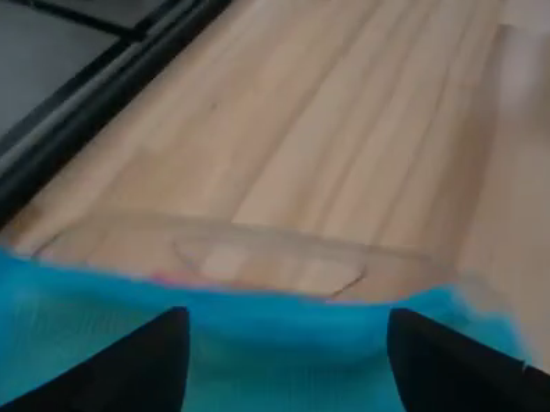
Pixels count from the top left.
State the distance between the gripper fingertips and the blue towel at (281, 383). [cm] Use a full sentence.
The gap from the gripper tips to the blue towel at (281, 383) is around 12.2 centimetres.
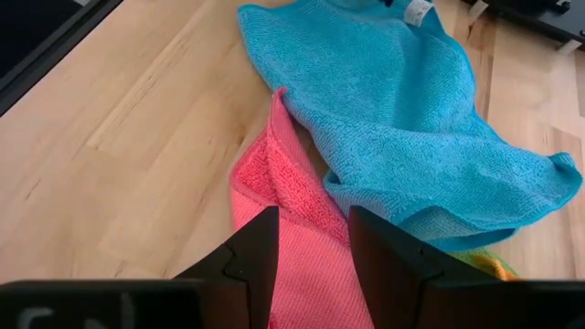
State the distance between the gripper fingertips and the pink towel at (288, 247). [cm] Use a full sentence.
The gap from the gripper tips to the pink towel at (288, 247) is around 7.5 centimetres.
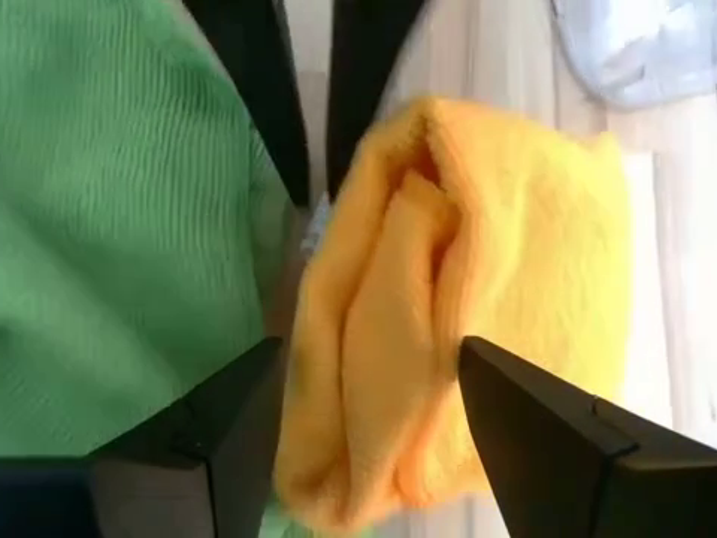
State the distance between the gripper fingertips and the bunched yellow towel at (457, 284). [cm] Use a full sentence.
The gap from the gripper tips to the bunched yellow towel at (457, 284) is around 2.3 centimetres.
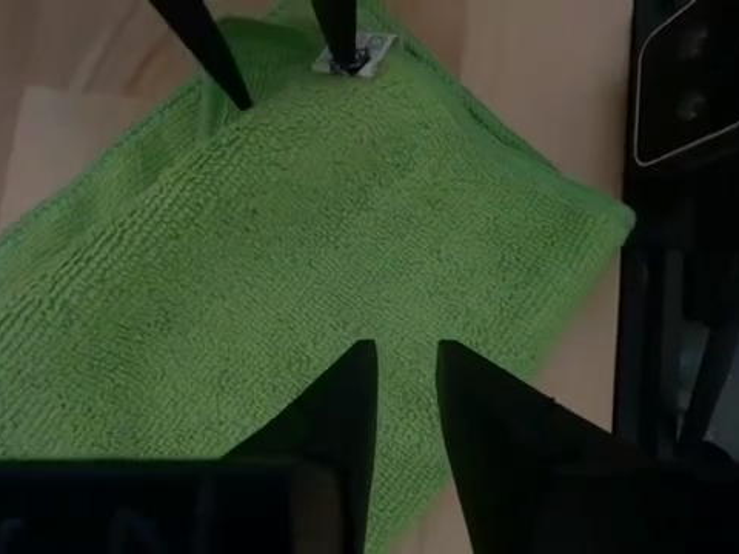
State the distance between the gripper fingertips and the white label at (364, 56). [cm] Use a full sentence.
The gap from the gripper tips to the white label at (364, 56) is around 11.4 centimetres.
